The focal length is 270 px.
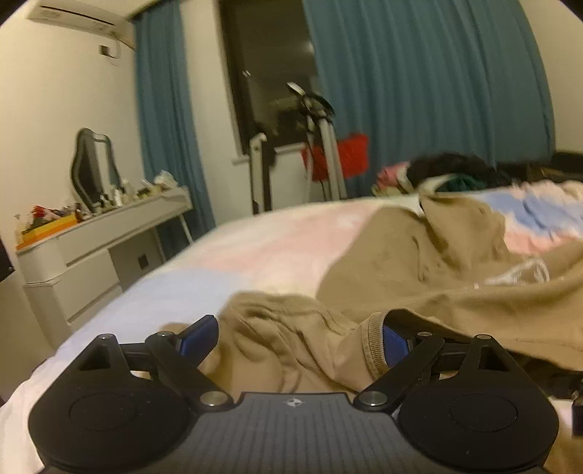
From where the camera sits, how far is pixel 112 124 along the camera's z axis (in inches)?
55.78

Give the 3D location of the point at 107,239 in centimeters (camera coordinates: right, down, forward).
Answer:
(-84.8, -5.5, 102.6)

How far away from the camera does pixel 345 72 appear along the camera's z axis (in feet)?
4.503

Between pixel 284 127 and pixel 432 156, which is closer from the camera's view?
pixel 432 156

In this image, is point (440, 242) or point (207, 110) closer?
point (440, 242)

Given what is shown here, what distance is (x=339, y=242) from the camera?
0.462m

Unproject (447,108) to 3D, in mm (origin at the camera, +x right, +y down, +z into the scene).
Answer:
(969, -897, 1339)

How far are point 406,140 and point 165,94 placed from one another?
5.546 feet

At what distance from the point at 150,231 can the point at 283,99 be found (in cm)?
136.4

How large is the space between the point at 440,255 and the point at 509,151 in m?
1.754

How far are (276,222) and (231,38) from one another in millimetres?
1878

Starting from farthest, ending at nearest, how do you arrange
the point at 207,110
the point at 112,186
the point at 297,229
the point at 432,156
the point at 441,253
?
the point at 207,110, the point at 112,186, the point at 432,156, the point at 297,229, the point at 441,253

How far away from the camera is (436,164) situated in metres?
1.137

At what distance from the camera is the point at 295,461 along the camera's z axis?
0.041 m

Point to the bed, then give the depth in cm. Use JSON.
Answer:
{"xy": [255, 248], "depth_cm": 49.3}

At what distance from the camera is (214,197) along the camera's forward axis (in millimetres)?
1911

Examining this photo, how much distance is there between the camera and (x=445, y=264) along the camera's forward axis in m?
0.292

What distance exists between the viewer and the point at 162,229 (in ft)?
6.114
